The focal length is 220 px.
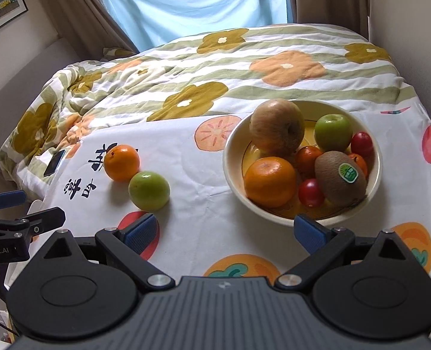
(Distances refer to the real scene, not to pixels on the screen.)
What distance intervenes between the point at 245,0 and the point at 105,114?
1.158 metres

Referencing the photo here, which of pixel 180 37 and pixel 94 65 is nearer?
pixel 94 65

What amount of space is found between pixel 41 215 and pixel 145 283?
15.5cm

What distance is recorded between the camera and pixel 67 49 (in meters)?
1.235

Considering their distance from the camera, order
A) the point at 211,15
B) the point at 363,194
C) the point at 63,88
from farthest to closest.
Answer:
the point at 211,15 > the point at 63,88 > the point at 363,194

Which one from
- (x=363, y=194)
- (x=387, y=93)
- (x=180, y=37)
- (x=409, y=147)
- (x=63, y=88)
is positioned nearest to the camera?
(x=363, y=194)

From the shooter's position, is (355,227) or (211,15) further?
(211,15)

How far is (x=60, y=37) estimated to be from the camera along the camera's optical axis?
1204 mm

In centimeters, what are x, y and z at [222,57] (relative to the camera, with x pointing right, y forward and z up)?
(2.9, 91.0, 52.9)

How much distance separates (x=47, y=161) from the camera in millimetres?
797

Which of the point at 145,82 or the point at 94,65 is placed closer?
the point at 145,82

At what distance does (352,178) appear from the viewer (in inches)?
7.31

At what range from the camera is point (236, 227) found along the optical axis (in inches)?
9.98

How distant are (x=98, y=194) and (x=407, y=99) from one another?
2.796 feet

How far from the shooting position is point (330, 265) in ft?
0.218

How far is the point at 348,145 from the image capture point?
0.242 meters

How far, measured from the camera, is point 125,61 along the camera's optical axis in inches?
47.04

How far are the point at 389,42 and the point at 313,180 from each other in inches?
46.38

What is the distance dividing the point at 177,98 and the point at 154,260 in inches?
26.10

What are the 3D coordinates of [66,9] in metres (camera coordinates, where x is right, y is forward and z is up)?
(-1.169, 1.042, 1.240)

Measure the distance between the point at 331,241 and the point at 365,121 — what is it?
12.10 inches

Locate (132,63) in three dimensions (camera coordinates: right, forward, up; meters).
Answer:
(-0.472, 1.074, 0.616)

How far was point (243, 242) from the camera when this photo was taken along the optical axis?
24.1 centimetres
